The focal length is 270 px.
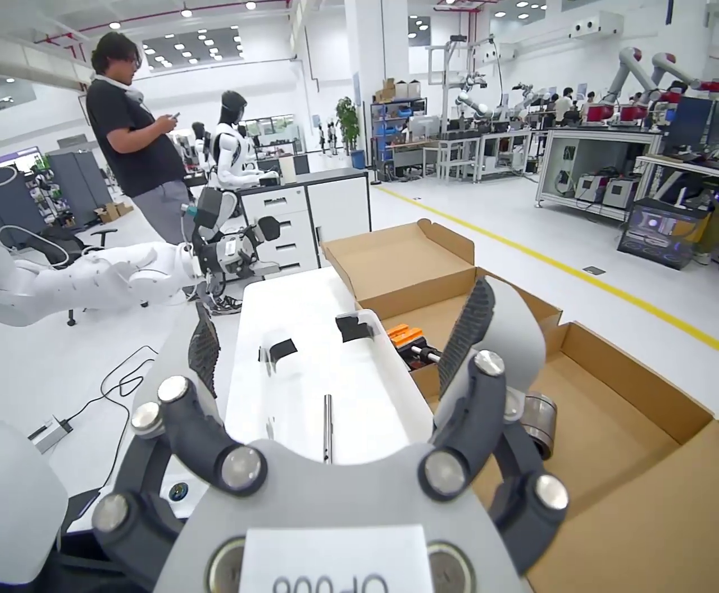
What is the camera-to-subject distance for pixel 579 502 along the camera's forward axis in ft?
0.906

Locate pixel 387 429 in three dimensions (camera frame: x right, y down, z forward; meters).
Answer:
(0.054, 0.207, 0.385)

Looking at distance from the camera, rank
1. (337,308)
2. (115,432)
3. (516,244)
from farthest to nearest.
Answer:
1. (516,244)
2. (115,432)
3. (337,308)

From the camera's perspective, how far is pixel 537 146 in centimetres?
517.0

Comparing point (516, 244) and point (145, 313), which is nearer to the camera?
point (145, 313)

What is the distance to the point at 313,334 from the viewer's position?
0.598m

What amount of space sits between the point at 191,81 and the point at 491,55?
6.149m

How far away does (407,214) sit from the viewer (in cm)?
358.6

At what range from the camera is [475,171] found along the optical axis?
4658 millimetres

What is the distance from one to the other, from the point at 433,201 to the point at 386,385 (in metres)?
3.977

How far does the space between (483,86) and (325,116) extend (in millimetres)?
3329

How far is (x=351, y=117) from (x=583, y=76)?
4934 mm

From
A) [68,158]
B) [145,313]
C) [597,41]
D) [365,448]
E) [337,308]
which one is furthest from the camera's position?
[597,41]

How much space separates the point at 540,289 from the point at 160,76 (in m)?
7.604

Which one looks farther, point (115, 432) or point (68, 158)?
point (68, 158)

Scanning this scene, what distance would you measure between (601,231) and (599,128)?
3.757ft

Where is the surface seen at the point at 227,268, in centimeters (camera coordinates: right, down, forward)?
(-21.7, -3.1, 48.2)

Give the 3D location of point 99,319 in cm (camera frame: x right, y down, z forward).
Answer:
(-200.2, 27.5, 211.2)

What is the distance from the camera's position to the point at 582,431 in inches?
13.57

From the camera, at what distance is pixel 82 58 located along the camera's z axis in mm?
5271

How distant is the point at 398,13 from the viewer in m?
4.745

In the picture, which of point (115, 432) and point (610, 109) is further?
point (610, 109)

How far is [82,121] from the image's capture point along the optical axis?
17.572 feet
